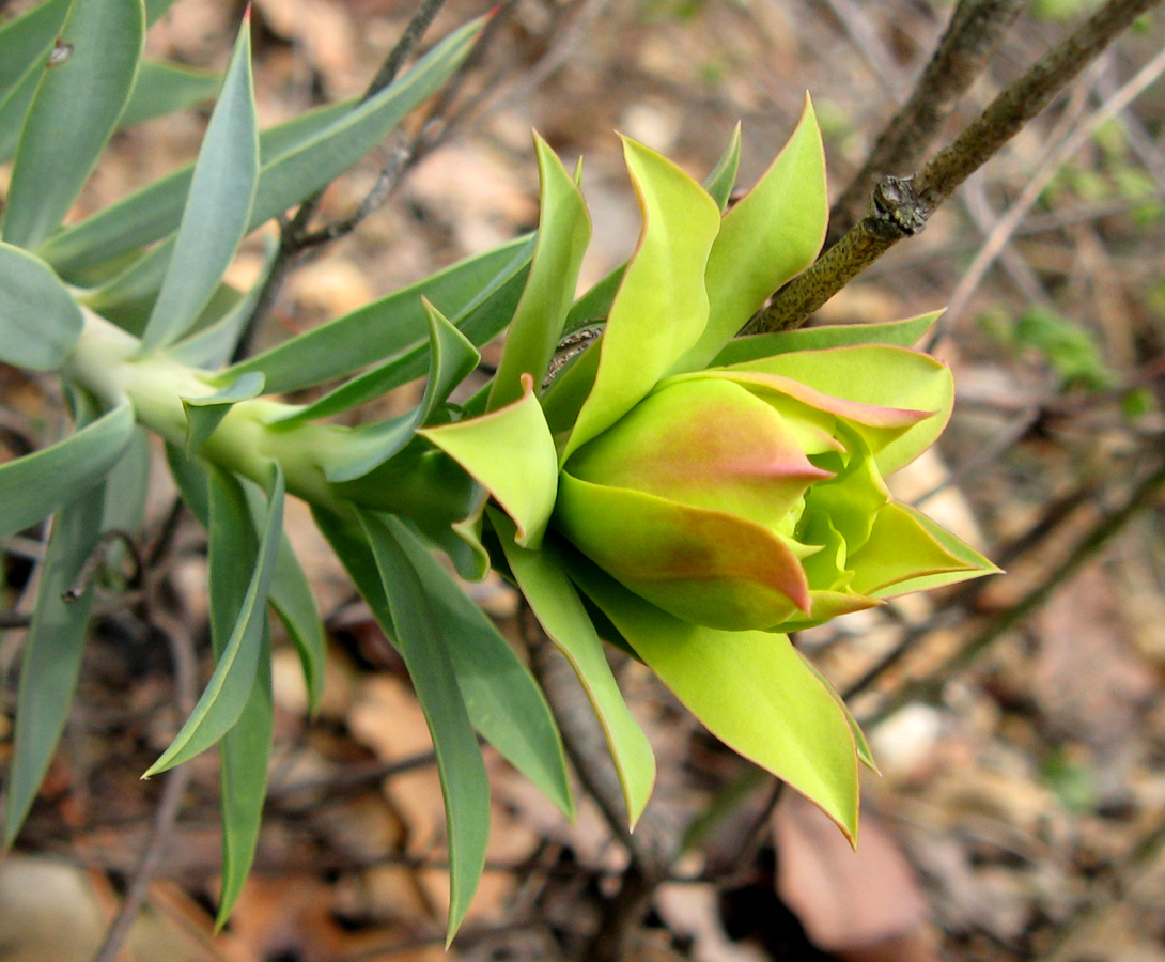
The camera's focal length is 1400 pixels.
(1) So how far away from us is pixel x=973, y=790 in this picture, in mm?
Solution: 378
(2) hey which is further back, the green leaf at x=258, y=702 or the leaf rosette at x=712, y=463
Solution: green leaf
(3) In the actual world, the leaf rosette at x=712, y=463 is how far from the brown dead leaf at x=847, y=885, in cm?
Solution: 19.1
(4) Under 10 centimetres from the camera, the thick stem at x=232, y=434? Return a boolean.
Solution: false
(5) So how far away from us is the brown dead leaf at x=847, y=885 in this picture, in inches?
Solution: 11.6
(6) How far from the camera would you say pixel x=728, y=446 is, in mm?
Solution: 131
